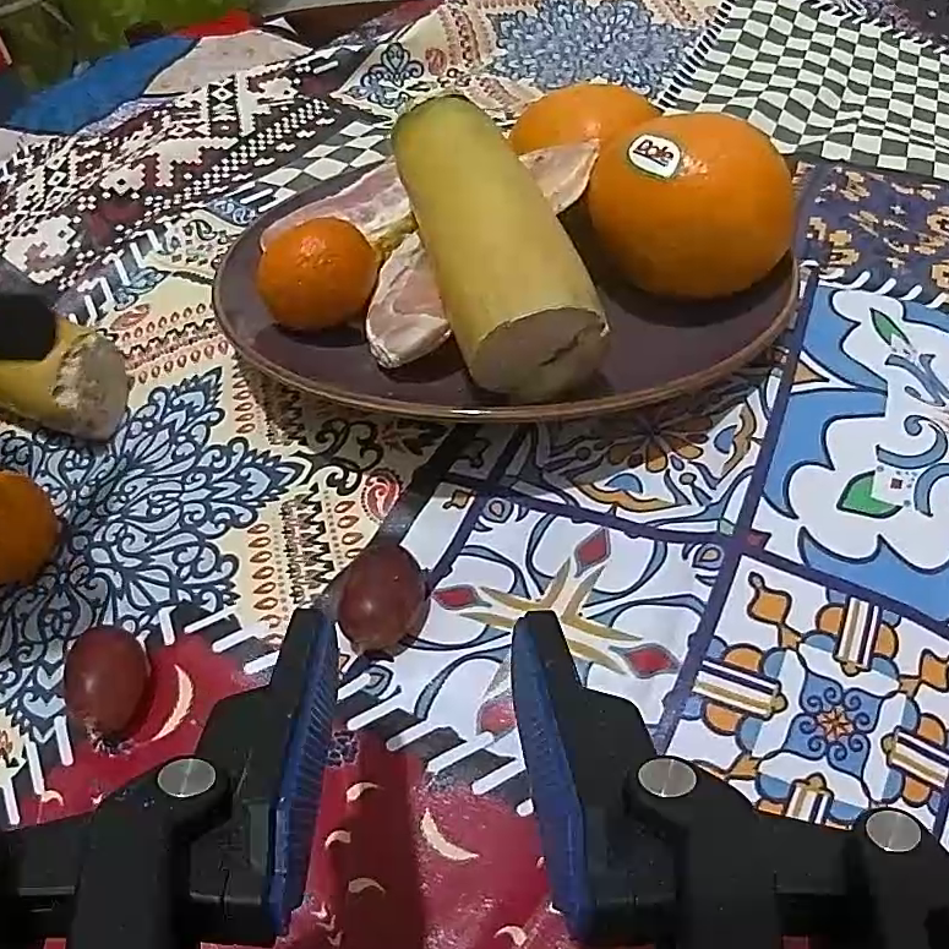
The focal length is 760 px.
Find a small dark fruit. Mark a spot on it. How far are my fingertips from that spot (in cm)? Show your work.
Where the fingertips would meet: pixel (422, 663), depth ≈ 12.9 cm
Small dark fruit: pixel (380, 605), depth ≈ 16.7 cm
Ahead = object depth - fingertip depth = 16.7 - 12.9 = 3.8 cm
Right of the fingertips ≈ -0.9 cm
Down from the fingertips ≈ -0.3 cm
Straight-line distance = sqrt(ahead^2 + right^2 + down^2) = sqrt(3.8^2 + (-0.9)^2 + (-0.3)^2) = 3.9 cm
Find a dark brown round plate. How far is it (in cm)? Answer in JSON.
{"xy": [666, 345], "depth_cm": 20.7}
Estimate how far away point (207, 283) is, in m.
0.277
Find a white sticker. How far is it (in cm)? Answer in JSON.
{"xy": [653, 152], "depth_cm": 19.7}
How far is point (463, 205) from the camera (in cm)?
19.4
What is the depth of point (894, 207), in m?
0.273
